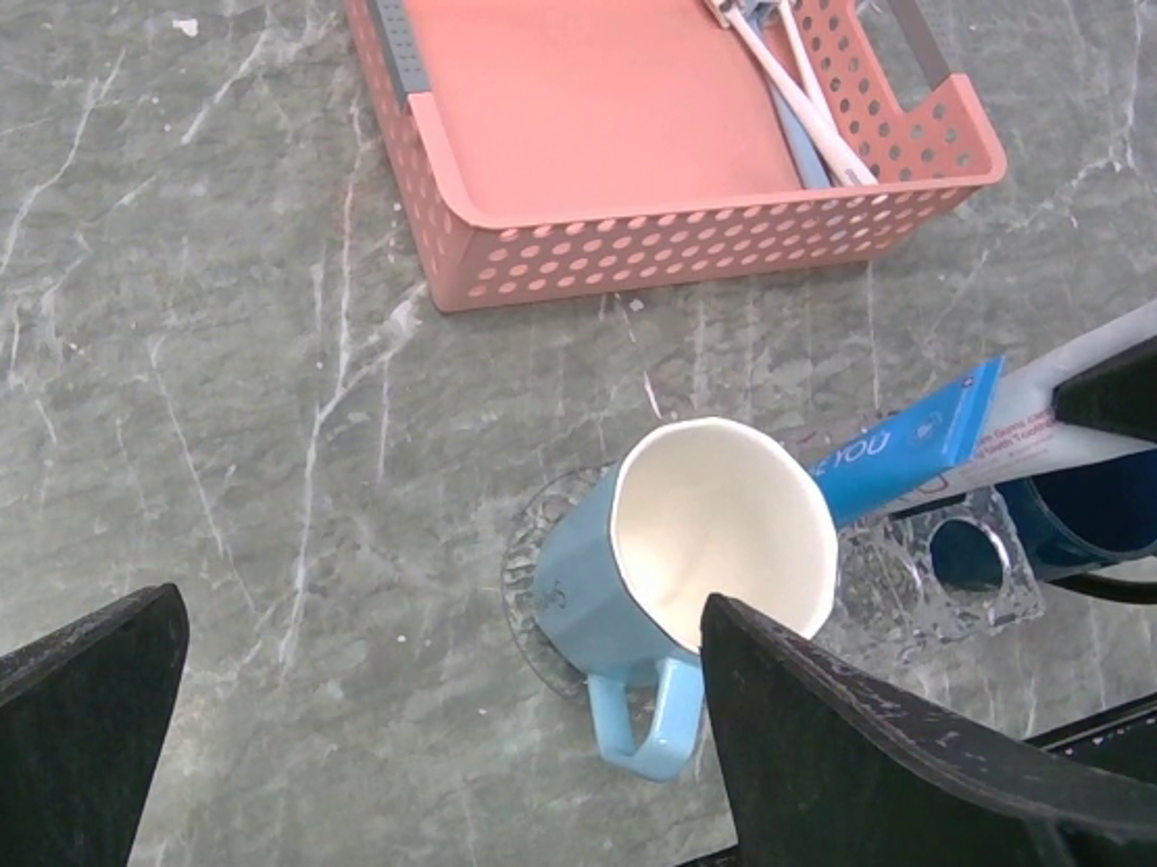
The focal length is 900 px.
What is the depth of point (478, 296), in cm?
41.0
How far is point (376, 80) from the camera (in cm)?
42.9
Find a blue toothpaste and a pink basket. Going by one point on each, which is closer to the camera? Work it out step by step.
Blue toothpaste: pixel (924, 438), depth: about 29.7 cm
Pink basket: pixel (580, 126), depth: about 47.9 cm
Comparison: 29.7 < 47.9
Answer: blue toothpaste
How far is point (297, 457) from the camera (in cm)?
38.3
